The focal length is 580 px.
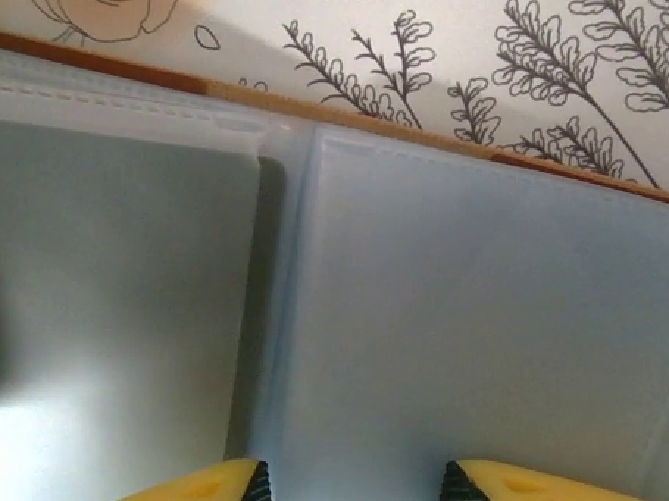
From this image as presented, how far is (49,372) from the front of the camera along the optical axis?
0.300ft

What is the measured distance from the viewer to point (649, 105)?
0.08 meters

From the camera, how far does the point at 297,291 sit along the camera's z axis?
81 mm

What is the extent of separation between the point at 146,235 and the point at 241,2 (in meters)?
0.04

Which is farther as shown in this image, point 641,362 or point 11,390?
point 11,390

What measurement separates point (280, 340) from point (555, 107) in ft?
0.17

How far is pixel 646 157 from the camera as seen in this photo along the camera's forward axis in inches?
3.07

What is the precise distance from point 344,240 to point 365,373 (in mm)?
20

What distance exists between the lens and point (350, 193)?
0.08 metres

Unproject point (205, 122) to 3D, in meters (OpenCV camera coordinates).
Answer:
(-0.018, -0.017, 0.079)

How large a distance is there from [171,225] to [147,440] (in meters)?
0.04

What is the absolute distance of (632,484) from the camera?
7.9 centimetres

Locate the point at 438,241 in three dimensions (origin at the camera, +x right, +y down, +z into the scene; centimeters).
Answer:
(1.4, -0.1, 7.5)

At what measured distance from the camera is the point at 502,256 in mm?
74

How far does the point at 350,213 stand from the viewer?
0.08 m

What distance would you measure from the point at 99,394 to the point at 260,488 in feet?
0.10

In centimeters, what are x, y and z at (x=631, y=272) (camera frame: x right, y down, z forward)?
(3.8, 0.3, 7.1)

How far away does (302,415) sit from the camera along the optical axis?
0.09 meters

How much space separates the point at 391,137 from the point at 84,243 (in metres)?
0.05
